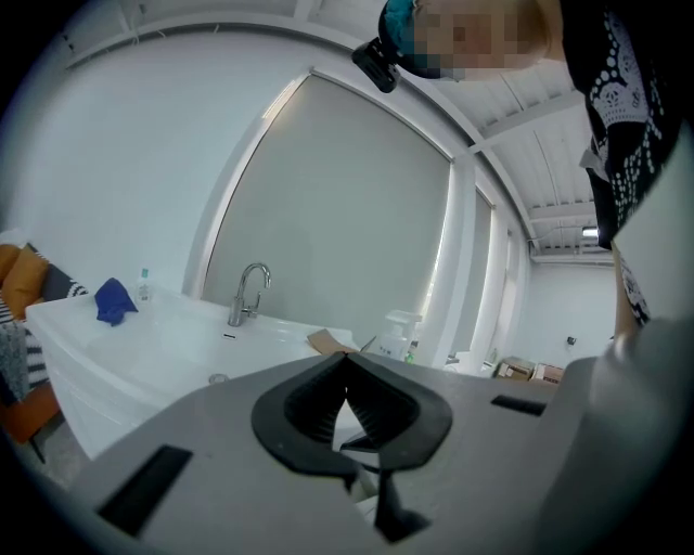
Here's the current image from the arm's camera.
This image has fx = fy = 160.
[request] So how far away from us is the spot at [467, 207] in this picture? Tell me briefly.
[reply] I'd say 119cm.
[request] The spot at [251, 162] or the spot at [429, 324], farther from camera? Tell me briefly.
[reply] The spot at [429, 324] is further away.
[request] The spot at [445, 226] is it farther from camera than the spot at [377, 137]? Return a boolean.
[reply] True
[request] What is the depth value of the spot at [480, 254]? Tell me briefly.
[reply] 154cm from the camera.
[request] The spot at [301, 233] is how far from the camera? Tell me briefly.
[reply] It's 85cm away.
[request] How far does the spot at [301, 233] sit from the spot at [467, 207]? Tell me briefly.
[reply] Best guess: 143cm.
